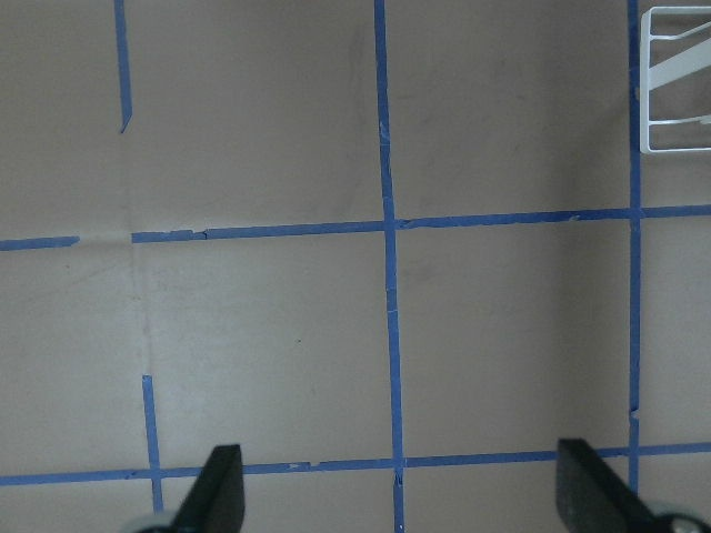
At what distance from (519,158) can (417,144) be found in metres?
0.10

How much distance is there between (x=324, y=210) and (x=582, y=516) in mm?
401

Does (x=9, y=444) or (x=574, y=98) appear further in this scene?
(x=9, y=444)

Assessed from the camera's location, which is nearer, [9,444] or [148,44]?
[148,44]

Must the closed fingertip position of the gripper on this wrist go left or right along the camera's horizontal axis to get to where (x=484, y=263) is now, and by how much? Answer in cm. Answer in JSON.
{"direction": "right", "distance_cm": 11.3}

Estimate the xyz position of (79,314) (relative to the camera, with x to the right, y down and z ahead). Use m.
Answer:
(-0.276, 0.048, 0.512)

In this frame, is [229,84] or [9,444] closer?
[229,84]

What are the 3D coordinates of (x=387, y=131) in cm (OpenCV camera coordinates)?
(2.8, -12.9, 49.5)

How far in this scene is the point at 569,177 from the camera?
0.50 m

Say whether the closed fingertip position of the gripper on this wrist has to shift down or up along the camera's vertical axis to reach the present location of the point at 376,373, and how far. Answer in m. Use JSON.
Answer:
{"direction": "down", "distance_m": 0.050}

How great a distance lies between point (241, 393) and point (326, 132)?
0.890ft

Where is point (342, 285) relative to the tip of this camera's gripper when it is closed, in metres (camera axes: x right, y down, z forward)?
(-0.027, -0.038, 0.349)

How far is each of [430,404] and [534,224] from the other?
8.12 inches

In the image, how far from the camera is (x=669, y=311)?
1.677ft

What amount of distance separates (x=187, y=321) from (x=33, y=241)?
16.8 cm

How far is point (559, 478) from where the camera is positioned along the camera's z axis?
0.473ft

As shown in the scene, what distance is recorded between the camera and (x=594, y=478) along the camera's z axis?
0.399 feet

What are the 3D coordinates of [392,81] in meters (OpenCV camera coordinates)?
(0.033, -0.175, 0.490)

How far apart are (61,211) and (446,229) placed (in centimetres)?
37.5

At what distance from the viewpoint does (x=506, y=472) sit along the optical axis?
1.729ft

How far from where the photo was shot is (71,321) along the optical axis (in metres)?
0.51

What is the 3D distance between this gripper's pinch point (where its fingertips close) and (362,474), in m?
0.40

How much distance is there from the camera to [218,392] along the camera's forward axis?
1.703 feet

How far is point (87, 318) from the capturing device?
51.2 cm

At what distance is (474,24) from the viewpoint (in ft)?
1.59
